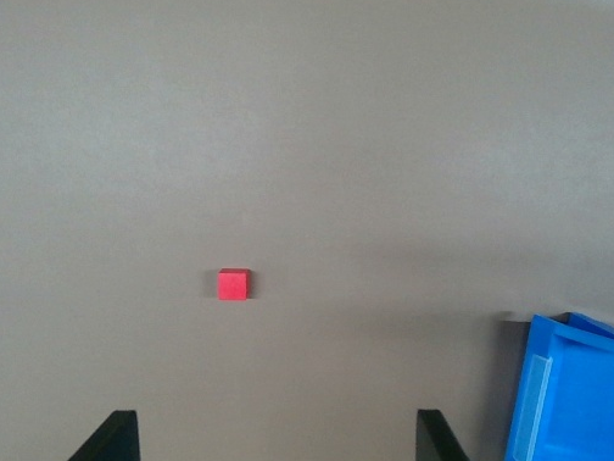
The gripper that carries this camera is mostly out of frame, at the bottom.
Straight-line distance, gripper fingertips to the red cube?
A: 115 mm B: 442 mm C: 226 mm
B: 442 mm
